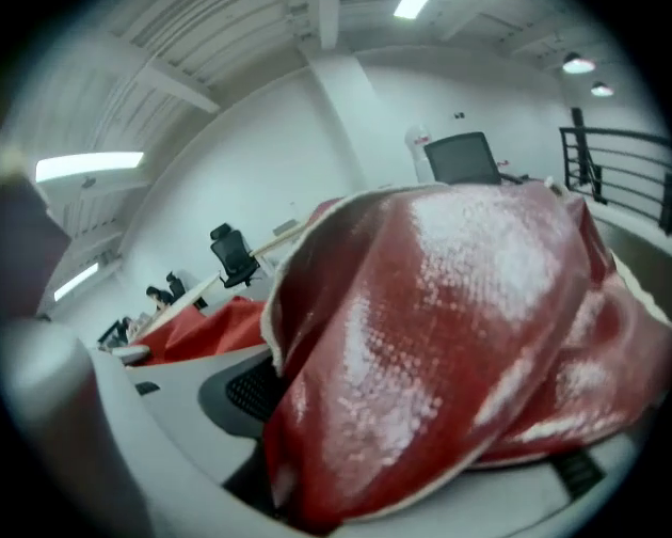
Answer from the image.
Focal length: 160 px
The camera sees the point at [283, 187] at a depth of 1944 mm.
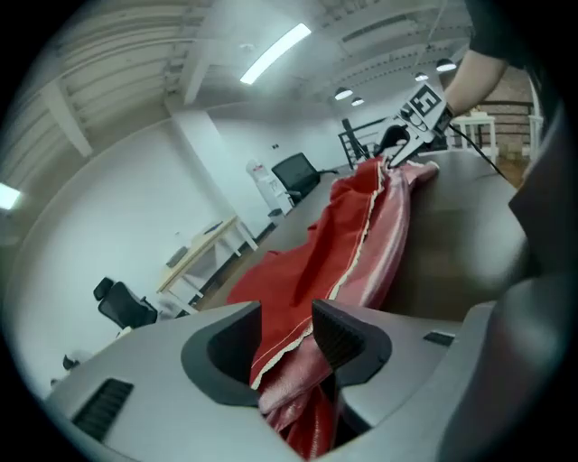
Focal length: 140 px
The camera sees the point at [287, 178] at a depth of 1542 mm.
